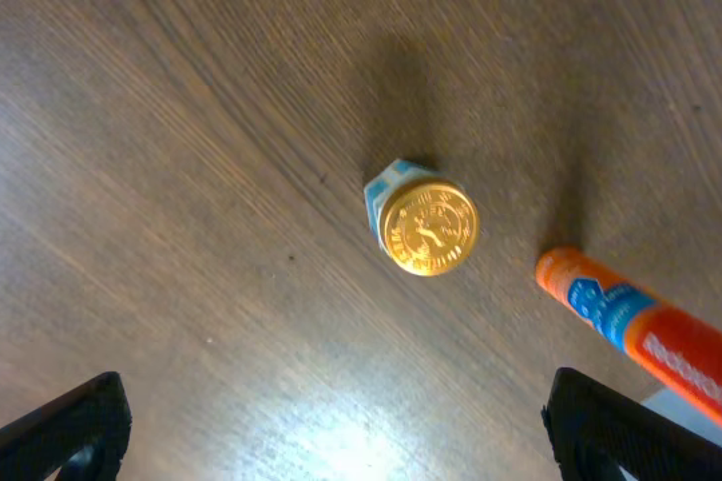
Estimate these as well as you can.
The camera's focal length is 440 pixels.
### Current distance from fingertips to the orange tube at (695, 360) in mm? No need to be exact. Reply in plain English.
132 mm away.

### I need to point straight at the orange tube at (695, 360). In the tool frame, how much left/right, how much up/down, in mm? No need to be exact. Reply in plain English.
It's 121 mm right and 28 mm down in the gripper's frame.

